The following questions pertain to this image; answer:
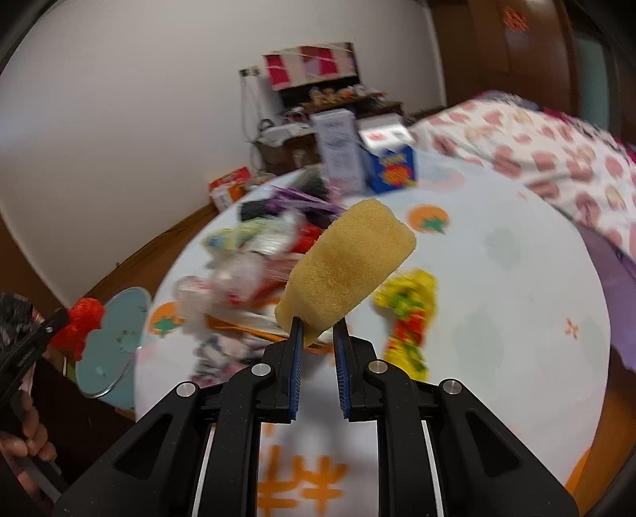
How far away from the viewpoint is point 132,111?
1231 millimetres

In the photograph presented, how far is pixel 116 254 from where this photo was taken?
5.428 ft

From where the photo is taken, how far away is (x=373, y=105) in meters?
2.014

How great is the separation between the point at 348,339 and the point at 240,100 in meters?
2.219

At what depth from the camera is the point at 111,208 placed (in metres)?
1.471

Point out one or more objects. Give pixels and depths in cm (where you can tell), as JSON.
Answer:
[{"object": "yellow sponge", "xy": [346, 266], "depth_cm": 9.4}, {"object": "heart-pattern cover", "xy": [557, 146]}, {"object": "round white table", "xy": [496, 298], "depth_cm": 17.9}, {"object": "yellow wrapper", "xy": [409, 318], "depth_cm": 17.0}]

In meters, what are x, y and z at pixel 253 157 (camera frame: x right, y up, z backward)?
(-0.545, 0.931, -2.035)

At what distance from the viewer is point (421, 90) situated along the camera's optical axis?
9.048 ft

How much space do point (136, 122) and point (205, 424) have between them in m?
2.145

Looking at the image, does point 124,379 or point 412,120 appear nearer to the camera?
point 124,379

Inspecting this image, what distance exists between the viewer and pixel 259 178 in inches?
68.95

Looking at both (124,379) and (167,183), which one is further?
(167,183)

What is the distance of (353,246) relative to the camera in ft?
0.303

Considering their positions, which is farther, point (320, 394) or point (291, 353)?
point (320, 394)

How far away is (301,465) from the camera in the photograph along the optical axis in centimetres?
12.4

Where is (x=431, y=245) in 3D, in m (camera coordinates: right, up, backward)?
(0.132, 0.018, -0.254)

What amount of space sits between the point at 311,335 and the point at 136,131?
2.119 meters
